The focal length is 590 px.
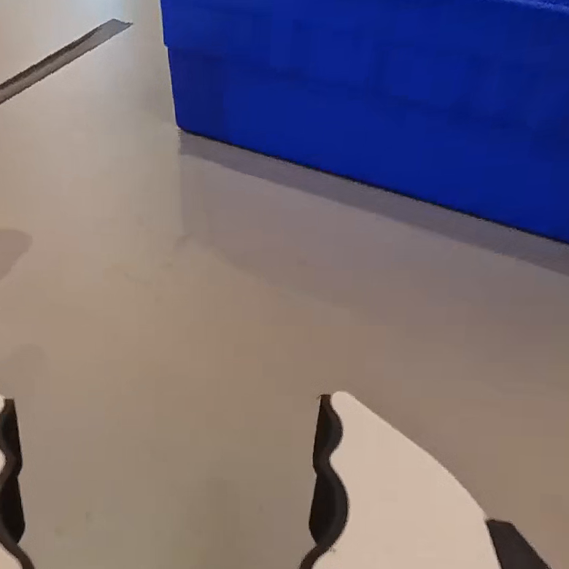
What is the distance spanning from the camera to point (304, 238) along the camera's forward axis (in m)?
0.35

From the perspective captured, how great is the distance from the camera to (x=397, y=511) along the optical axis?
8.9 cm

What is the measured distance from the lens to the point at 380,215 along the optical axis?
14.70 inches

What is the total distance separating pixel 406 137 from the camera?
14.37 inches

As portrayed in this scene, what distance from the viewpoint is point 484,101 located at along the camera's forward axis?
1.097 ft

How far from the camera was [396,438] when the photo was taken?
0.360 ft

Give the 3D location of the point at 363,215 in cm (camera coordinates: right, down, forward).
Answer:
(4.1, -3.3, 37.2)

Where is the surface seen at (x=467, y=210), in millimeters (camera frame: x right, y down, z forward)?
(96, -33, 372)

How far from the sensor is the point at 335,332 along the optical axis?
290 mm

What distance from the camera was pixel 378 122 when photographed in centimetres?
36.8

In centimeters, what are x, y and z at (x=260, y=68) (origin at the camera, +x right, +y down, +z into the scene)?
(-1.9, -11.5, 38.3)

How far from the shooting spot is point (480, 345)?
0.29 metres
